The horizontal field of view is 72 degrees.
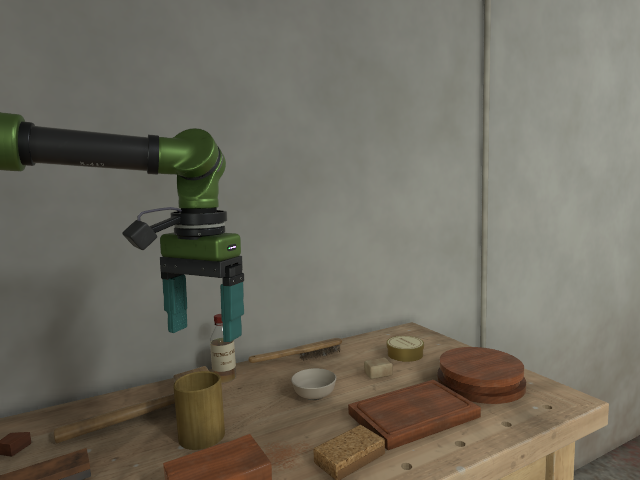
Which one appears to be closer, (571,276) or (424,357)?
(424,357)

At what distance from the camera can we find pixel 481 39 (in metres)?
1.457

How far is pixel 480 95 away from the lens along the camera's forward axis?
1.481 meters

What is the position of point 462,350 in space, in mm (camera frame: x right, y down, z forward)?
(346, 269, 1065)

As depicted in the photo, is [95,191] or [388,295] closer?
[95,191]

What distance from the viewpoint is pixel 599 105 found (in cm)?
179.3

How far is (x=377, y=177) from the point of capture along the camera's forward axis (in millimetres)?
1321

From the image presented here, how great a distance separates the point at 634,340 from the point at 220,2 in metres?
2.309

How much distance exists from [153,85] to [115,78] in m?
0.079

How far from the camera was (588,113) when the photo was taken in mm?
1765

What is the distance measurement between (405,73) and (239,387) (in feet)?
3.306

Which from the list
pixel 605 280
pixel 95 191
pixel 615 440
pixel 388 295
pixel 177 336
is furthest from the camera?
pixel 615 440

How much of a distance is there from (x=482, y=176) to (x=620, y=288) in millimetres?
1049

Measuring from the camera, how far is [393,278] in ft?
4.558

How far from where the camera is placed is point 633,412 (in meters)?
2.182

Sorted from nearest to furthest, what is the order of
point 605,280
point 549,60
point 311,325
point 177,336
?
1. point 177,336
2. point 311,325
3. point 549,60
4. point 605,280

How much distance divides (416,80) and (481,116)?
0.299 metres

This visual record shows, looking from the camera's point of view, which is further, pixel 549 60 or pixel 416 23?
pixel 549 60

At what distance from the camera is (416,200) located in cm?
140.0

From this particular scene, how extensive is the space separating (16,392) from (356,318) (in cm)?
86.6

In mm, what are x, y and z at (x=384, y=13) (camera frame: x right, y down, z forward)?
(187, -658, 1272)

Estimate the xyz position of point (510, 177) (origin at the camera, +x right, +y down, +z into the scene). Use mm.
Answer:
(692, -227, 1592)

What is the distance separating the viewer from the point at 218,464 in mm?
655
